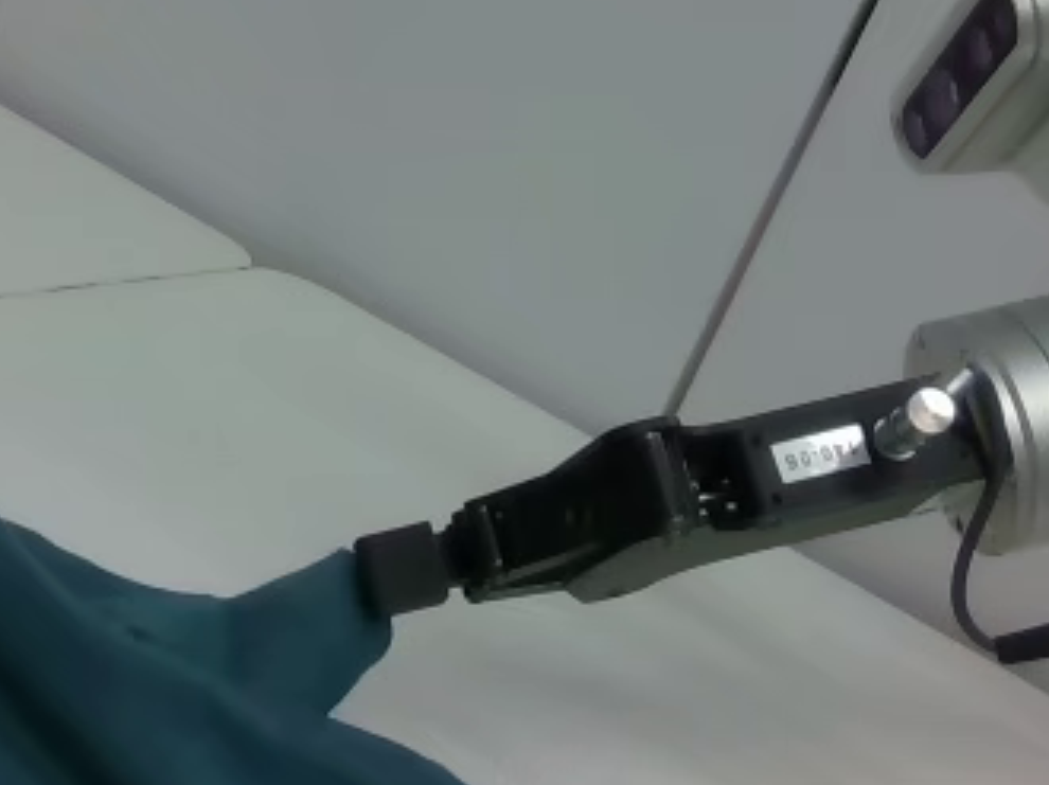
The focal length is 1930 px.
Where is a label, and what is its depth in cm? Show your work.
Position in the image: (834, 452)
Edge pixels: (775, 465), (865, 443)
Span in the image = sqrt((865 - 775)^2 + (465 - 443)^2) = 93 px
True span: about 2.2 cm
Depth = focal length * true span / span in the image = 1930 * 2.2 / 93 = 45.7 cm
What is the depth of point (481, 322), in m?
0.849
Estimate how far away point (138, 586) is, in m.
0.485
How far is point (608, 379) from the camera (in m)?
0.826
